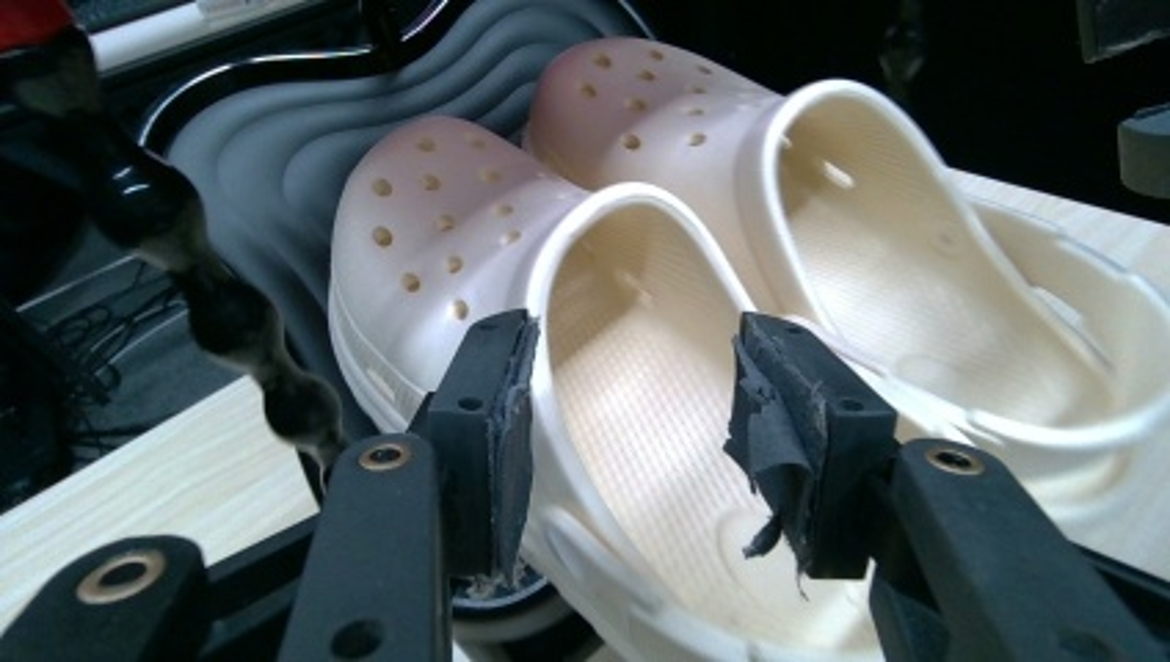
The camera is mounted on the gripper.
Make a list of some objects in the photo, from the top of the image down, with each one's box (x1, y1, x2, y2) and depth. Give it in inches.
1. white clog shoe: [524, 39, 1170, 532], 9.6 in
2. white clog shoe: [328, 119, 880, 659], 7.0 in

